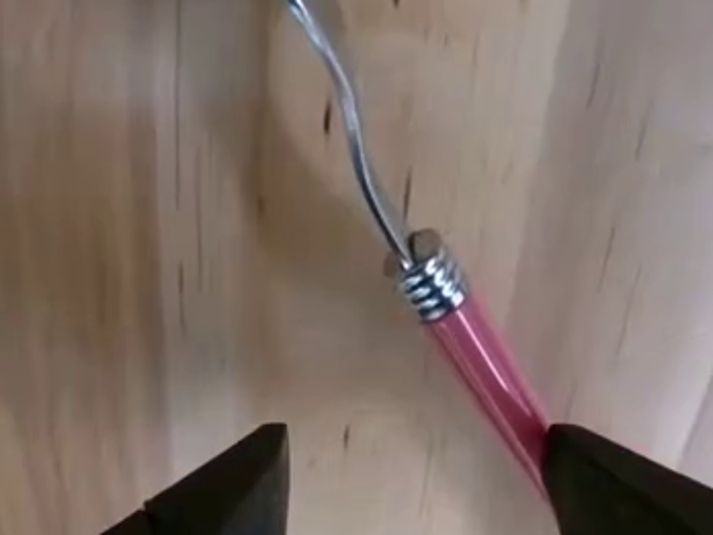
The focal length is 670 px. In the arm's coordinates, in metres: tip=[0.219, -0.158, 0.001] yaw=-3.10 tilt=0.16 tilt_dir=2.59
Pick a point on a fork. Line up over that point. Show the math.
Fork: pixel (459, 335)
Spot straight below the gripper: (409, 404)
Gap right in the picture ≈ 0.006 m
Gap up in the picture ≈ 0.018 m
Picture right, in the arm's axes = (cos(yaw), sin(yaw)) = (cos(-3.10), sin(-3.10)) = (-0.999, -0.042)
Picture up, in the arm's axes = (-sin(yaw), cos(yaw)) = (0.042, -0.999)
Move = gap right * picture right + gap up * picture up = 0.006 * (-0.999, -0.042) + 0.018 * (0.042, -0.999) = (-0.005, -0.018) m
New position = tip + move = (0.219, -0.158) + (-0.005, -0.018) = (0.214, -0.176) m
Distance to move = sqrt((-0.005)^2 + (-0.018)^2) = 0.019 m
Already lined up (within 0.02 m)? 0.019 < 0.02, so yes
